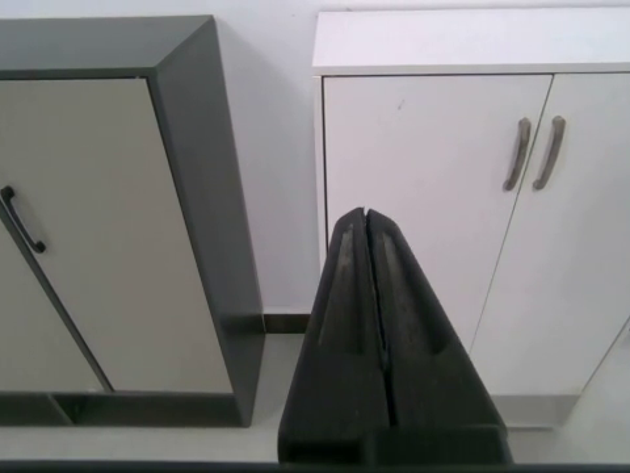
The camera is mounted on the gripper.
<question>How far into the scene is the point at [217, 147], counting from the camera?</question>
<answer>Around 75.7 centimeters</answer>
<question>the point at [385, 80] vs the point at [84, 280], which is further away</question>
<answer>The point at [84, 280]</answer>
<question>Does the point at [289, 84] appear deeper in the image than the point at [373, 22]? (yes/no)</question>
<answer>Yes</answer>
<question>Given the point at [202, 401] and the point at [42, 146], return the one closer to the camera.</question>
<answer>The point at [42, 146]</answer>
